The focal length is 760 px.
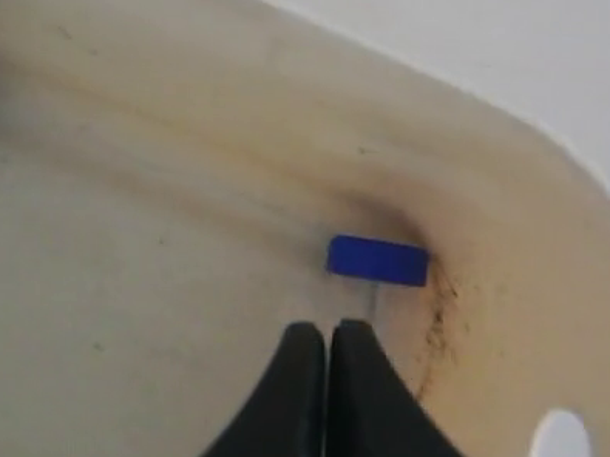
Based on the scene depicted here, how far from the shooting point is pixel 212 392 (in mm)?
266

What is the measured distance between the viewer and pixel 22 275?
10.50 inches

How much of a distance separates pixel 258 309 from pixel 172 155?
2.46 inches

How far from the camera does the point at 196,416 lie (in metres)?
0.27

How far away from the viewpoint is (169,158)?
0.27 m

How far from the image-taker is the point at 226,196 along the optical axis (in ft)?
0.89

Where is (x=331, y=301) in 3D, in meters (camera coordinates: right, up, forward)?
(0.009, -0.026, 0.269)

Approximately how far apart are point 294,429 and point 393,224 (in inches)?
7.31

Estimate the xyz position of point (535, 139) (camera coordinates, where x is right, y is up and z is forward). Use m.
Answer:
(0.088, 0.034, 0.287)

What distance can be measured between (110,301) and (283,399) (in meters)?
0.18

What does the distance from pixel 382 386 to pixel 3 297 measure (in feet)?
0.66

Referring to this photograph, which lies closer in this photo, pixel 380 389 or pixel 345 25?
pixel 380 389

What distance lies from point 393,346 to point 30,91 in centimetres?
15.5

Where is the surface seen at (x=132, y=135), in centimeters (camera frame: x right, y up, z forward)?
(-6.1, 3.3, 27.0)

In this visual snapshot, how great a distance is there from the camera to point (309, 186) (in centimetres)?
27.0

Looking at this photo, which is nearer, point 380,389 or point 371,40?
point 380,389

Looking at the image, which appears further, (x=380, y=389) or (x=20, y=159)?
(x=20, y=159)

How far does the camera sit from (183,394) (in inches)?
10.47

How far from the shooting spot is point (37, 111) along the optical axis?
0.884ft

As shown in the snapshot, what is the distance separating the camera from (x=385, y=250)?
0.25 metres

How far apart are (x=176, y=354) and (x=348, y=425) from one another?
0.600 ft
